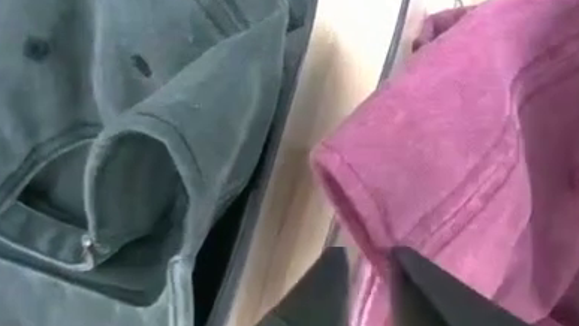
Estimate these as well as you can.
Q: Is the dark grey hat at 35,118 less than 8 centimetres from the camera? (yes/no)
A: No
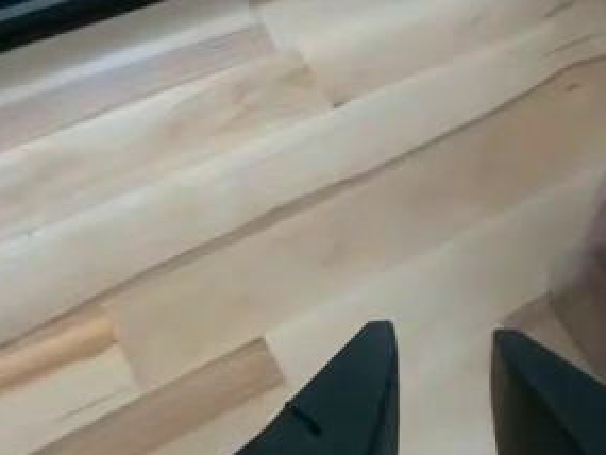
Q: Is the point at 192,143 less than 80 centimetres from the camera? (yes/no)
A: Yes
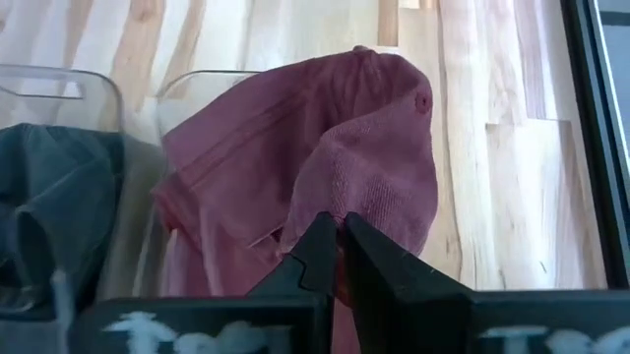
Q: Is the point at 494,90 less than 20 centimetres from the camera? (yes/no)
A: No
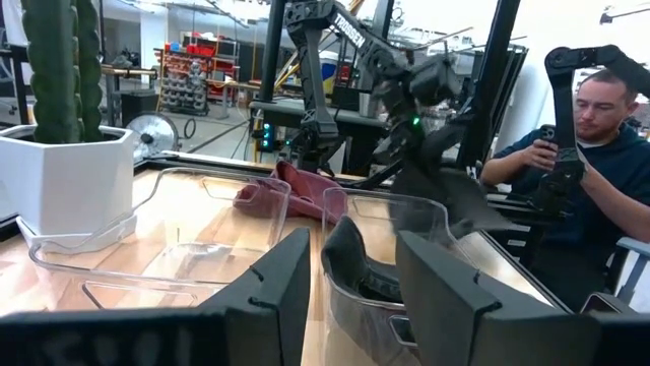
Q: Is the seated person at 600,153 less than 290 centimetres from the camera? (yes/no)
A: Yes
